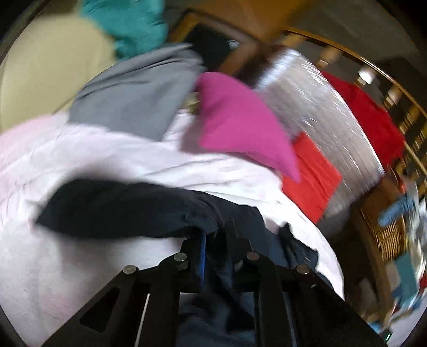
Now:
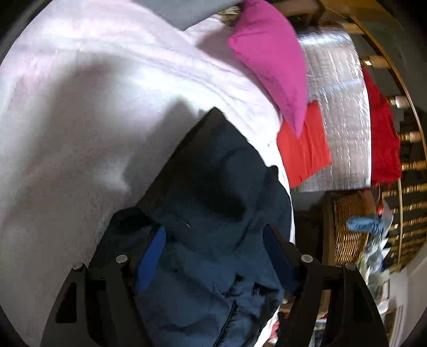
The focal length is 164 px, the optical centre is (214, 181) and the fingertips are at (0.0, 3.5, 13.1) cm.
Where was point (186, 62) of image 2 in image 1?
[178, 175]
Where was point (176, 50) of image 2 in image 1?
[166, 168]
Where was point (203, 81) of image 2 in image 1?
[197, 185]
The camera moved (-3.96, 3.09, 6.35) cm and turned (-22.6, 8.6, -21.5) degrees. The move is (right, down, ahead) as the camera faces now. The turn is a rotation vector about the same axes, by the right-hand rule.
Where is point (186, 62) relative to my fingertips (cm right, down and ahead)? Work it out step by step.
In image 1: (178, 175)
Lens distortion: too large to triangulate
Depth by eye ≈ 21.2 cm
Right of the camera ≈ -4.4 cm
Down from the camera ≈ -19.4 cm
From the fingertips = (right, down, depth) - fingertips = (-4.4, -19.4, 21.2) - (0.0, 3.5, 13.1) = (-4.4, -22.9, 8.1) cm
Between the fingers? no
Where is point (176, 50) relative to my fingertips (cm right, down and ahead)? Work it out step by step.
In image 1: (166, 168)
Lens distortion: too large to triangulate
Depth by eye ≈ 19.7 cm
Right of the camera ≈ -6.1 cm
Down from the camera ≈ -21.3 cm
From the fingertips = (right, down, depth) - fingertips = (-6.1, -21.3, 19.7) - (0.0, 3.5, 13.1) = (-6.1, -24.8, 6.6) cm
Between the fingers? no
